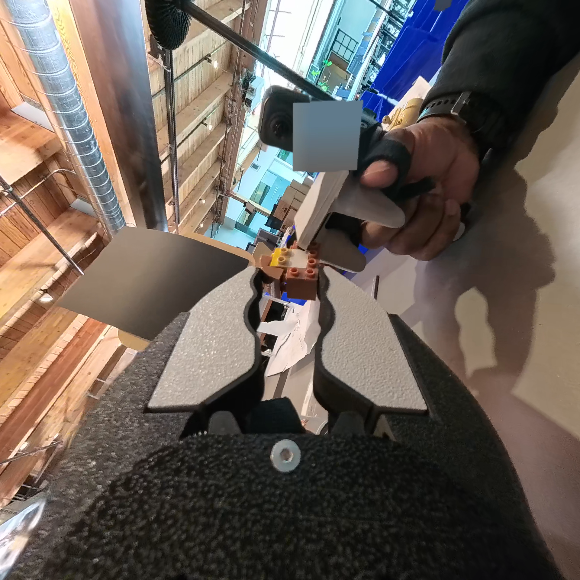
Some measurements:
| the small brick build at (295, 270) depth estimate | 0.4ft. |
| depth at the spot at (176, 177) | 14.7ft. |
| viewer distance to the spot at (100, 420) | 0.2ft. |
| front-most of the spot at (96, 195), the spot at (485, 341) | The spot at (485, 341). |
| 3D distance between the small brick build at (295, 270) and the spot at (96, 195) | 10.6ft. |
| foreground pick, the spot at (5, 484) vs the spot at (538, 147) | The spot at (538, 147). |
